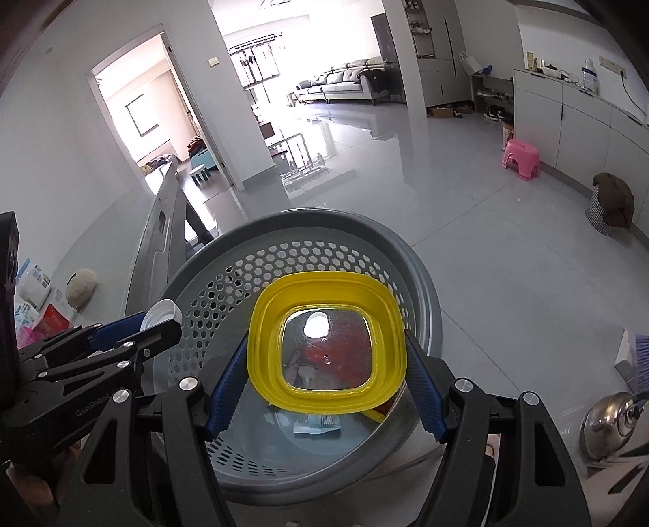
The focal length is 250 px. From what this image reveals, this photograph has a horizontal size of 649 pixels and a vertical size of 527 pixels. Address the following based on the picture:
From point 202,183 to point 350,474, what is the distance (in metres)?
3.453

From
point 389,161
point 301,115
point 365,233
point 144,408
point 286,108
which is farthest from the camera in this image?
point 286,108

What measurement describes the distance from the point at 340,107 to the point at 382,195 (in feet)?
11.296

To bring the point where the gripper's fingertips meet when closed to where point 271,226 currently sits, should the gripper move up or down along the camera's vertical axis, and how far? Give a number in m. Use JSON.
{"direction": "up", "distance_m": 0.090}

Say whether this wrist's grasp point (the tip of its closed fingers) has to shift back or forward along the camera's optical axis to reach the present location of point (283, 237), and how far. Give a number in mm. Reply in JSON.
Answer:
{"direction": "forward", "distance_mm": 139}

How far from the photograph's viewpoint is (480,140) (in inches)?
71.40

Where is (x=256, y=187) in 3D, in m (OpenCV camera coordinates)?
(-0.642, -0.833, 2.153)

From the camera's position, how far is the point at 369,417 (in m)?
0.306

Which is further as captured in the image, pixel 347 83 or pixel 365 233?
pixel 347 83

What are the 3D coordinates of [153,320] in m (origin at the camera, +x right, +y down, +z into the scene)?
(-0.131, 0.033, 0.156)

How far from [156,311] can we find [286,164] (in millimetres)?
2485

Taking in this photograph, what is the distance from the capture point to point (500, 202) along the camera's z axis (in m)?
1.210

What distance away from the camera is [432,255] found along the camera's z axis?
1103 mm

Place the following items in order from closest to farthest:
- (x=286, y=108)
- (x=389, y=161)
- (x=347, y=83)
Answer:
(x=389, y=161), (x=347, y=83), (x=286, y=108)

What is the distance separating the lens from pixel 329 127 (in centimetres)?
295.3

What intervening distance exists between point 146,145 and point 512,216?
253.85 inches

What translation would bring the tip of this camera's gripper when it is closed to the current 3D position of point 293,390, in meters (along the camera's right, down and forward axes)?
(-0.016, 0.015, -0.025)

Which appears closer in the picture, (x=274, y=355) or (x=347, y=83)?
(x=274, y=355)

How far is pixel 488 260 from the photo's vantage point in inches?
38.81

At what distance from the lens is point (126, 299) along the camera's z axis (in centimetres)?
21.1

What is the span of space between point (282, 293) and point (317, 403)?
0.056m

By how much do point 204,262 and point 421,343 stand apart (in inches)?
9.04

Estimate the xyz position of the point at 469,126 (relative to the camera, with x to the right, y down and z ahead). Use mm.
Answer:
(1646, -1721, 2115)

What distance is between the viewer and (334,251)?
260mm

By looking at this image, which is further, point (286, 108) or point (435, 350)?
point (286, 108)

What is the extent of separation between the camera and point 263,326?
11.5 centimetres

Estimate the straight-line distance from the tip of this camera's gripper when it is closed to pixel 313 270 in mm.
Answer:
170
